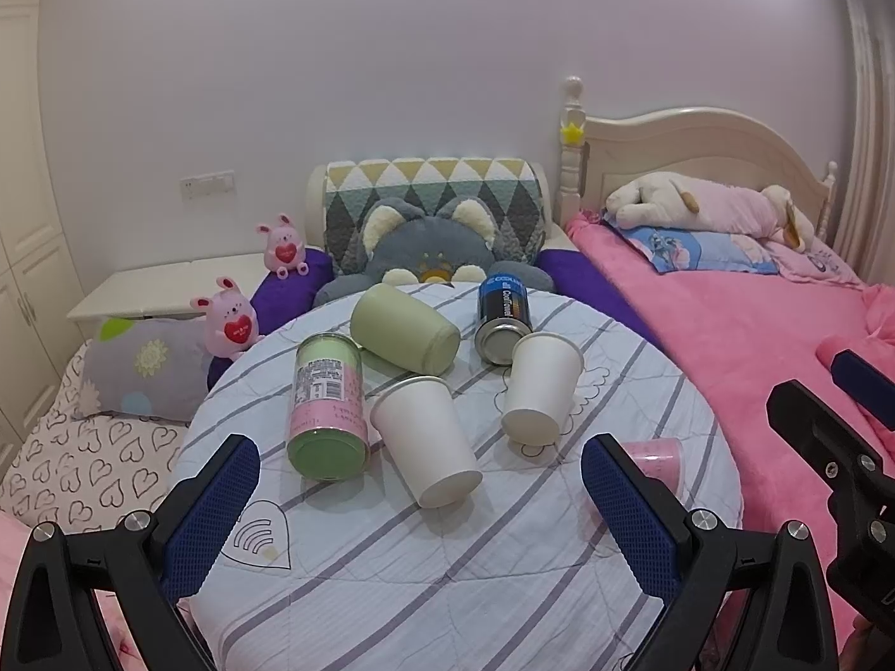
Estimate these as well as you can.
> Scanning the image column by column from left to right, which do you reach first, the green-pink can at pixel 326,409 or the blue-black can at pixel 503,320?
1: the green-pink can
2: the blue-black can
1
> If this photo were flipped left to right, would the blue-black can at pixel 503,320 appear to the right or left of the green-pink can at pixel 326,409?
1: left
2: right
1
